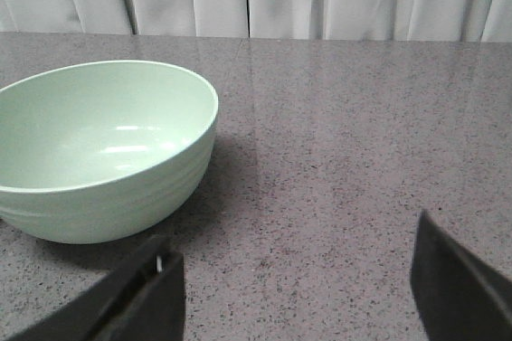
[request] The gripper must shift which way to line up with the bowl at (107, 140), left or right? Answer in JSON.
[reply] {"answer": "left"}
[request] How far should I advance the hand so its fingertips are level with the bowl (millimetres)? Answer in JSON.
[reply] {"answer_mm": 320}
